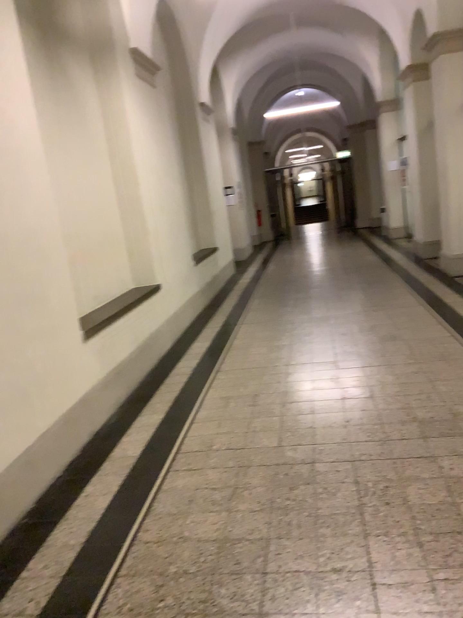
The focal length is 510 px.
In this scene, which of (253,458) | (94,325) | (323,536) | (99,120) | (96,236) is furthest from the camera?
(99,120)

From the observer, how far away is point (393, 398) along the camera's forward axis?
3.37 metres

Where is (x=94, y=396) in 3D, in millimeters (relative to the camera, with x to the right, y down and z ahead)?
(-928, 637, 3490)

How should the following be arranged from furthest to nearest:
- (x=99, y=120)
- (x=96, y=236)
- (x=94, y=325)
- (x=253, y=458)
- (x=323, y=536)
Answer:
1. (x=99, y=120)
2. (x=96, y=236)
3. (x=94, y=325)
4. (x=253, y=458)
5. (x=323, y=536)

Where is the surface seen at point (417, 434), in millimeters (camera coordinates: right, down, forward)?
(1041, 737, 2859)

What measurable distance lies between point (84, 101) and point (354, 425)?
135 inches

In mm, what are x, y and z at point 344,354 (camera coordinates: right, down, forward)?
(970, 446, 4348)

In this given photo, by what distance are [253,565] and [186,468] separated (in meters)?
0.89

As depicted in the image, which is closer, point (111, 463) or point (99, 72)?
point (111, 463)

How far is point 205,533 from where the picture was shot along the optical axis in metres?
2.27

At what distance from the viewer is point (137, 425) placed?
11.6ft

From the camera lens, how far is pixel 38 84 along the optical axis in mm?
3230

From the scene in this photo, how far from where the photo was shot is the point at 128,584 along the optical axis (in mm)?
2033

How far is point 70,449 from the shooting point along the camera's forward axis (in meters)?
3.11

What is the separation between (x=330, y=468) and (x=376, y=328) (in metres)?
2.54

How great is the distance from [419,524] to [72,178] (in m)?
3.36

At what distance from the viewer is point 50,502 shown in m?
2.70

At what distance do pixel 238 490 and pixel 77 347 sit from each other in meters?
1.44

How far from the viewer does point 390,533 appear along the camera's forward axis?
82.4 inches

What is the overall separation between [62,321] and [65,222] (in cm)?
89

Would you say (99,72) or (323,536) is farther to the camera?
(99,72)

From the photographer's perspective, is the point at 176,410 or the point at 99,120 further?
the point at 99,120

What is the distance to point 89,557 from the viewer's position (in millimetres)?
2217
